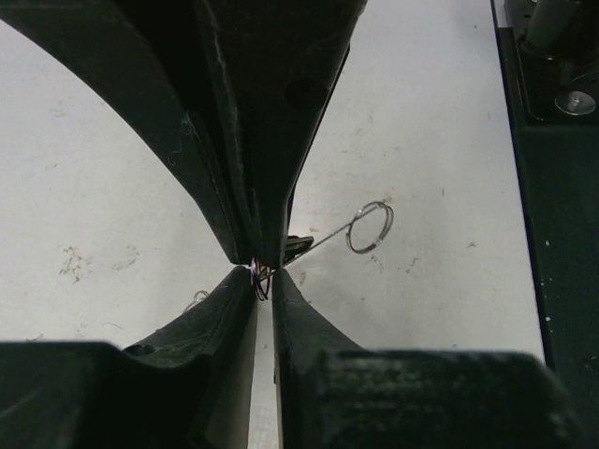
- Give me the range from the camera to pixel 535,84.
- 0.372 m
- What's the depth of pixel 25,137 in this frame?
- 0.423 m
- Which one is more in the foreground, pixel 598,85 or pixel 387,319?
- Pixel 387,319
